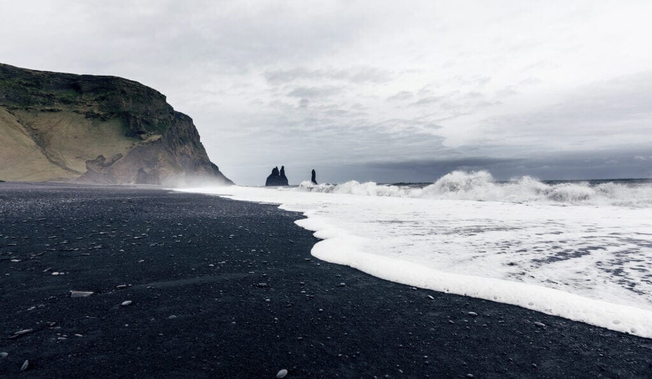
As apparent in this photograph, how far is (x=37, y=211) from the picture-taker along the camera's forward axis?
1035 cm

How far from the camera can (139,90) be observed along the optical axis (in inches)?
3071

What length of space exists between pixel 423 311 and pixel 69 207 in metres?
14.9

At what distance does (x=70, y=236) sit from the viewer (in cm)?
659

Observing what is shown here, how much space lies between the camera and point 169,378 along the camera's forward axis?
2084mm

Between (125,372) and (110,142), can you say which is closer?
(125,372)

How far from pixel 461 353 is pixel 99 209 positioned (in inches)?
545

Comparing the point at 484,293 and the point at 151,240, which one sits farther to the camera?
the point at 151,240

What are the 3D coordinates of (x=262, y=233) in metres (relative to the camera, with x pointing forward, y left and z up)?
(7.77, 1.77, -1.21)

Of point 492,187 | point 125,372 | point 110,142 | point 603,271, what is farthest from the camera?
point 110,142

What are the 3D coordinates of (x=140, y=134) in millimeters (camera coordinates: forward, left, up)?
(72938, 48201, 14221)

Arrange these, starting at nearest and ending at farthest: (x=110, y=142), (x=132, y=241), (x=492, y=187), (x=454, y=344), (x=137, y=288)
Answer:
(x=454, y=344) < (x=137, y=288) < (x=132, y=241) < (x=492, y=187) < (x=110, y=142)

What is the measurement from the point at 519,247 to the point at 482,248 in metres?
0.97

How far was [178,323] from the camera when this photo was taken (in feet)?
9.64

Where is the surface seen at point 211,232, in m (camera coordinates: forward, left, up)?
(7.61, 3.10, -1.17)

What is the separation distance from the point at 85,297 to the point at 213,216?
7.36 meters

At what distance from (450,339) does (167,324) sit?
114 inches

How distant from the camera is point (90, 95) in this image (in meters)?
70.2

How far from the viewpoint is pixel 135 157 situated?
6950 centimetres

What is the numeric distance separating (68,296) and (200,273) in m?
1.55

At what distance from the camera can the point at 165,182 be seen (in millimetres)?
75188

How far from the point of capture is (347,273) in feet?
15.8

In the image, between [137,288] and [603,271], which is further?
[603,271]
